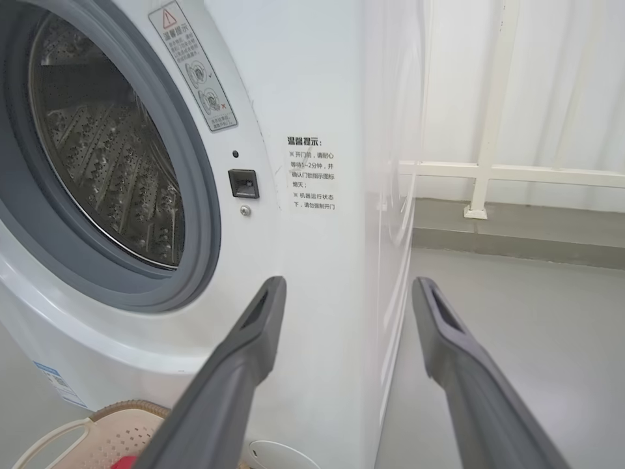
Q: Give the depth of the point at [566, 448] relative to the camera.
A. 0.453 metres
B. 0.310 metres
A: A
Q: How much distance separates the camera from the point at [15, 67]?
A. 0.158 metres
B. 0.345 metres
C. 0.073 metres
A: B
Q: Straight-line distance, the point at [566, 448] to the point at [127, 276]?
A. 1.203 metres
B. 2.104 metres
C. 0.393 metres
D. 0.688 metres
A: D
